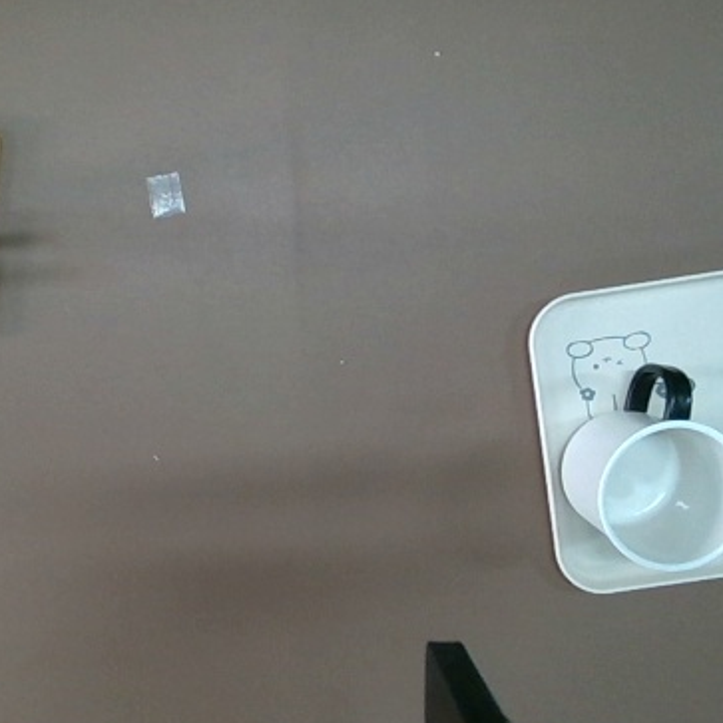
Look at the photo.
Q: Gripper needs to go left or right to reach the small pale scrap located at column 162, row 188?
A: left
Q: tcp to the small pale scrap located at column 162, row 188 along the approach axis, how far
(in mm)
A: 407 mm
